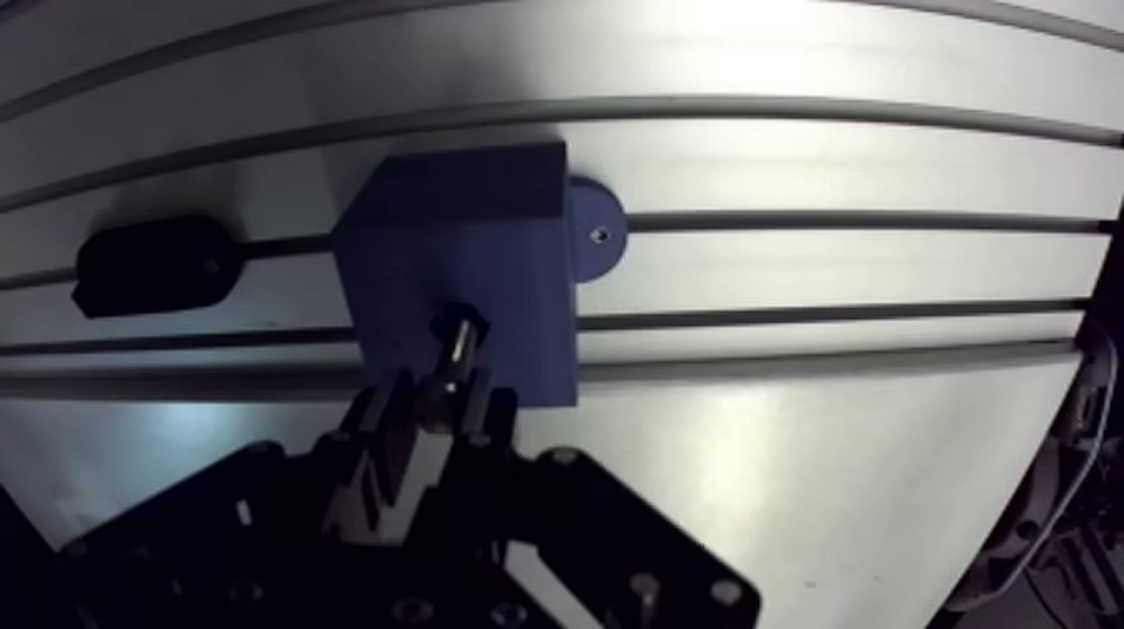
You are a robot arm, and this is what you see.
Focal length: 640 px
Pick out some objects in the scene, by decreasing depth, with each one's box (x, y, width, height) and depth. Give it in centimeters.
1. black plastic part: [72, 216, 171, 102], 26.2 cm
2. blue box: [331, 142, 246, 265], 19.1 cm

